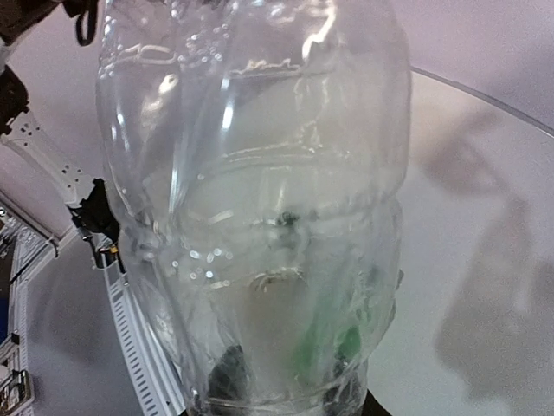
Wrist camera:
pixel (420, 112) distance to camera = 51.3 centimetres
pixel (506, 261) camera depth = 30.4 centimetres
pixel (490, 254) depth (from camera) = 31.9 centimetres
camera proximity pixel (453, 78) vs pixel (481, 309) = pixel (481, 309)
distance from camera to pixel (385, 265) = 35.0 centimetres
